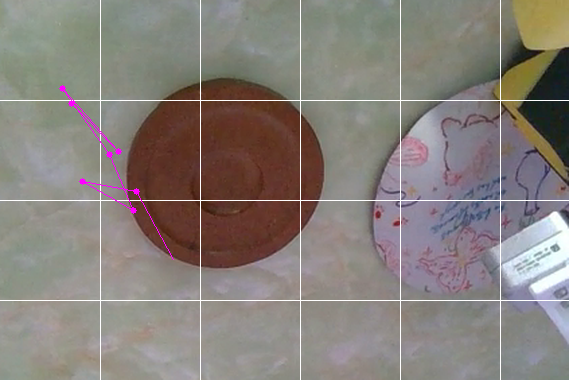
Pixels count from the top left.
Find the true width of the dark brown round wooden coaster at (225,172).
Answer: 108 mm
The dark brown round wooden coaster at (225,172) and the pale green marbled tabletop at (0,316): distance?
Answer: 160 mm
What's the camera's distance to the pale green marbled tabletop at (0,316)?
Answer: 310 mm
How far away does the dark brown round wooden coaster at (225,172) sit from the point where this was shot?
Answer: 287 mm
